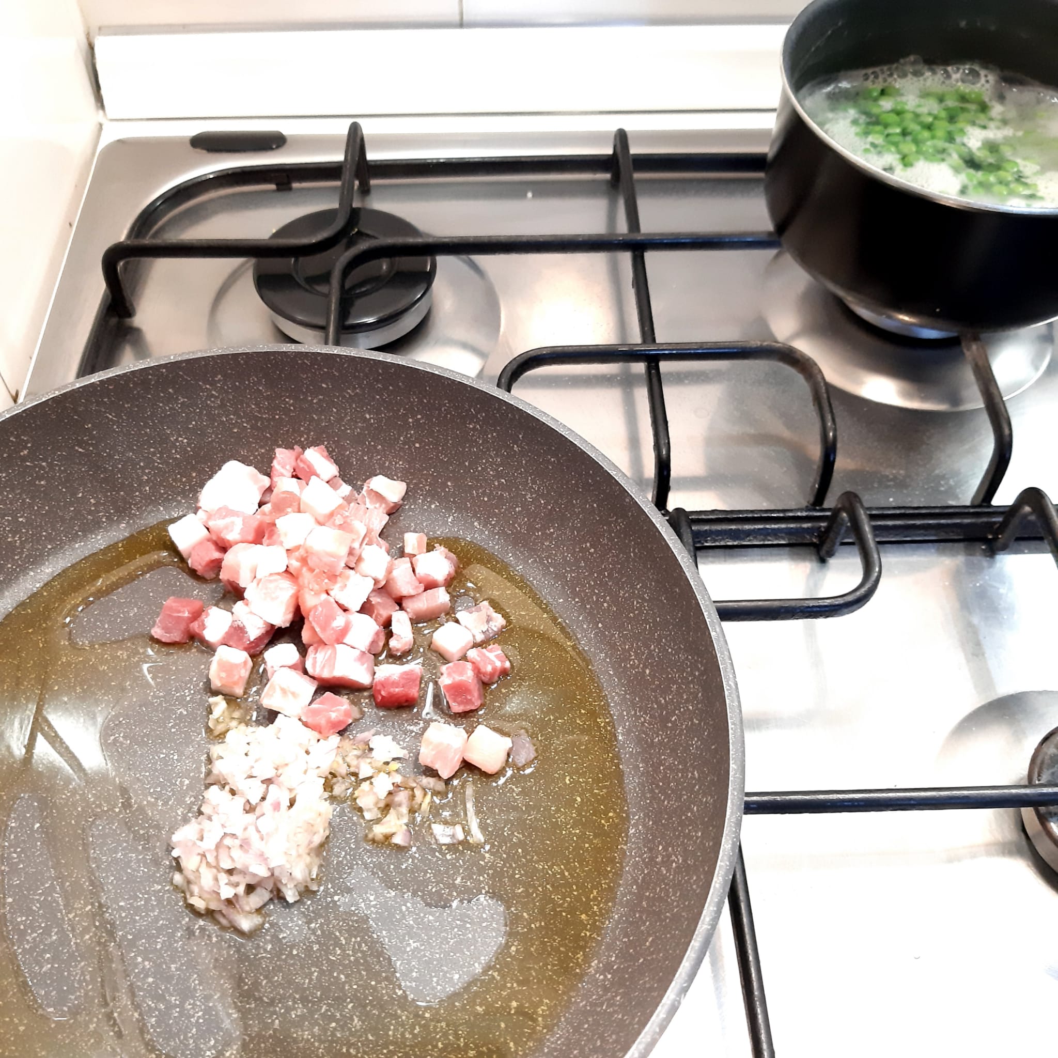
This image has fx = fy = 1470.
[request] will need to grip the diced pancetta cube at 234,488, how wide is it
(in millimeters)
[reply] 15 mm
